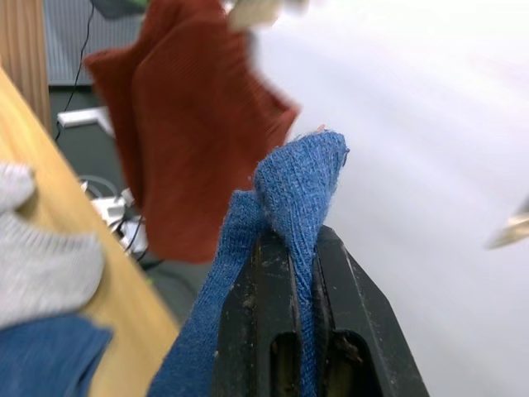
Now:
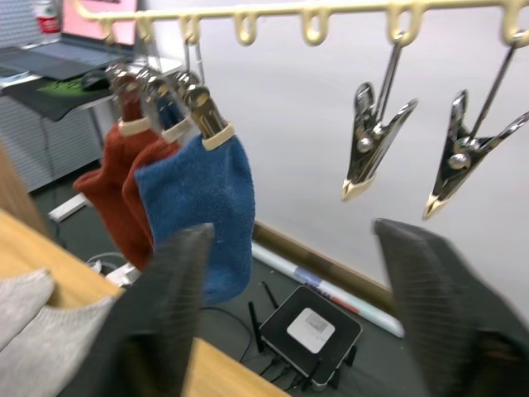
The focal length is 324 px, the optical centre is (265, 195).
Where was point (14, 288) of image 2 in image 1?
out of view
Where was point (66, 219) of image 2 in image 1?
[72, 128]
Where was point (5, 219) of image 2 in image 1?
[9, 91]
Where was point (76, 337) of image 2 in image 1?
[33, 267]
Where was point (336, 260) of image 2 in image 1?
hidden
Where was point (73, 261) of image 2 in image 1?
[67, 173]
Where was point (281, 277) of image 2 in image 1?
hidden
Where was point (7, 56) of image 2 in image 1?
out of view
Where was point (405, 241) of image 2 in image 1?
on the gripper
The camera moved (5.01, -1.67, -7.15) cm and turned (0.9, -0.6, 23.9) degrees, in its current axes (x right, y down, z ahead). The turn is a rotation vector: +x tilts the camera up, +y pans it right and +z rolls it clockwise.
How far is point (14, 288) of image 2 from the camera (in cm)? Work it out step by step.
Match in image 1: out of view, so can't triangulate
Estimated depth ≈ 31.6 cm
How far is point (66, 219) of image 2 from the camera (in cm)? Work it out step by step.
Match in image 1: (72, 128)
Lens distortion: small
With the camera's turn undone = (72, 128) rotated by (-0.9, 0.6, -23.9) degrees = (67, 216)
Shift in y = 216 − 219 = -3 px, too small to triangulate
Estimated depth ≈ 127.3 cm
